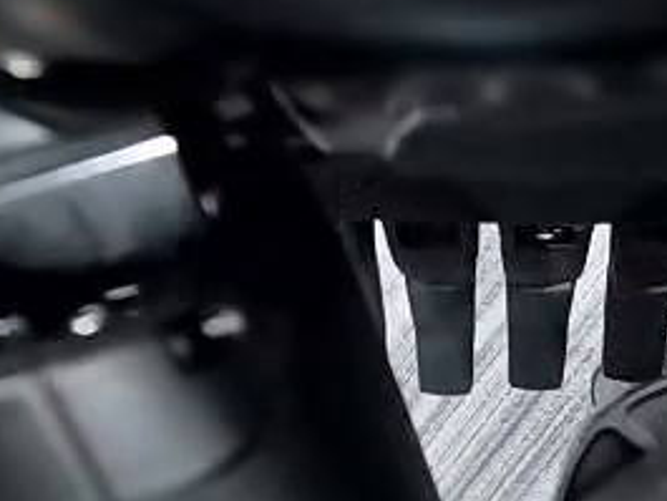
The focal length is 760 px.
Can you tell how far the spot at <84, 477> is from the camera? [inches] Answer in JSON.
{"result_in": 2.2}

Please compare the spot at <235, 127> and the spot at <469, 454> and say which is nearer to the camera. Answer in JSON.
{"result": "spot at <235, 127>"}

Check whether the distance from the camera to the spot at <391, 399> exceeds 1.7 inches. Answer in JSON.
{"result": true}

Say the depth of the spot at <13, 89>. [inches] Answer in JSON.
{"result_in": 2.4}

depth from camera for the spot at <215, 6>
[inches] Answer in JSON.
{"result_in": 2.2}

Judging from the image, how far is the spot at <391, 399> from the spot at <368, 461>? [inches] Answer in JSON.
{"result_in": 0.3}

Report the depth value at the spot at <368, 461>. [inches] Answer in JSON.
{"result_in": 2.4}

